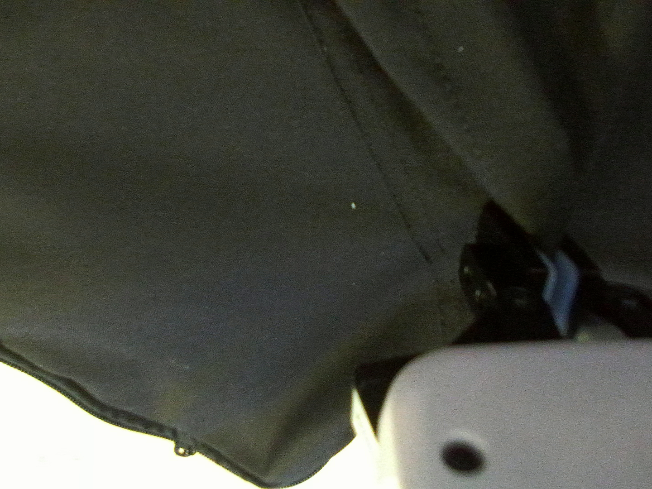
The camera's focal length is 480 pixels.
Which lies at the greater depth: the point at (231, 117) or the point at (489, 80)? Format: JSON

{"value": "point at (231, 117)"}

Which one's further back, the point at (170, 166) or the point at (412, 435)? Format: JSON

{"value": "point at (170, 166)"}

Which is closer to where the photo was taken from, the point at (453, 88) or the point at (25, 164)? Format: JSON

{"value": "point at (453, 88)"}

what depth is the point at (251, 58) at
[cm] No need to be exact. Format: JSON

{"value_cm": 17}

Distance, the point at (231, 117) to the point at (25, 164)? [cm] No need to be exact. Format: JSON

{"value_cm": 9}

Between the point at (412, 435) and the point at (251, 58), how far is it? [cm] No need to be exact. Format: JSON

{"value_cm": 15}

